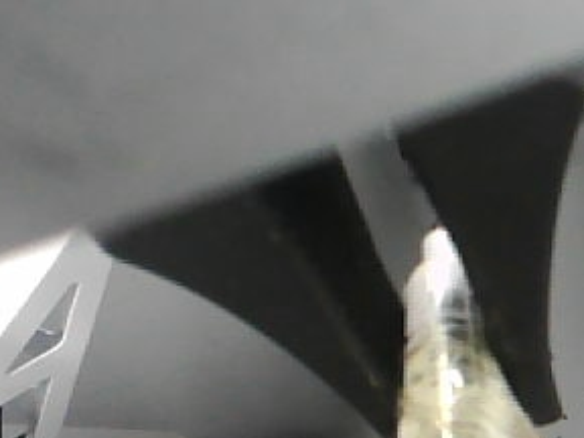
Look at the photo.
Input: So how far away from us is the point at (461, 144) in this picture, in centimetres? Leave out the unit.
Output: 10.7
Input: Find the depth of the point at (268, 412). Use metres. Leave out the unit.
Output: 1.166
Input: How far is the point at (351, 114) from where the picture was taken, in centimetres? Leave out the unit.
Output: 8.5
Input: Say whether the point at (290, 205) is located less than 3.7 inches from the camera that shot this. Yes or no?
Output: no
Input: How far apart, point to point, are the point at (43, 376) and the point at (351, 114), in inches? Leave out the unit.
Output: 18.9
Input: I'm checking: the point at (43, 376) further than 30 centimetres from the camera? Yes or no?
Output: yes
